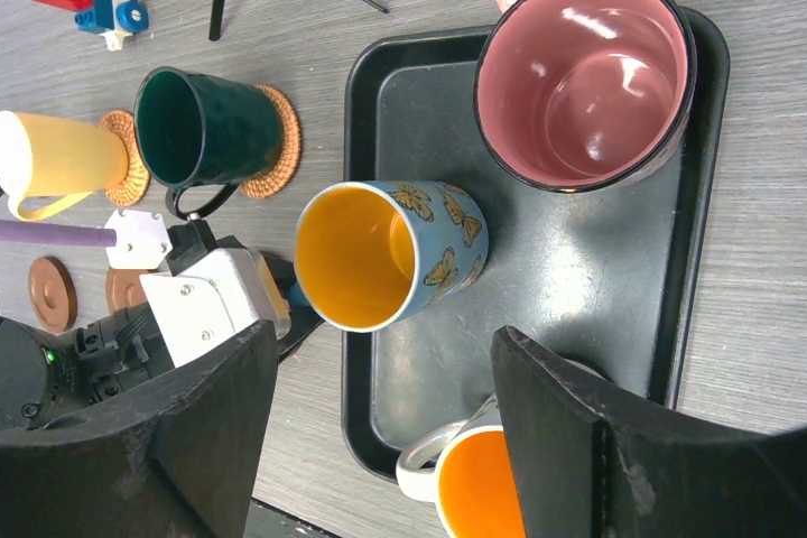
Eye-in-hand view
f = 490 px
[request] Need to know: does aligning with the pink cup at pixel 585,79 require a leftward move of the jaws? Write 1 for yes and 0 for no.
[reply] 0
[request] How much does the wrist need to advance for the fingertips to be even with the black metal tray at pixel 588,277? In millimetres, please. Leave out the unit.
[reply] 120
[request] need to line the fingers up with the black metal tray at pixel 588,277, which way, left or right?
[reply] right
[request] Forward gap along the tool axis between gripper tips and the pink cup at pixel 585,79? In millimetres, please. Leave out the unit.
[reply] 198
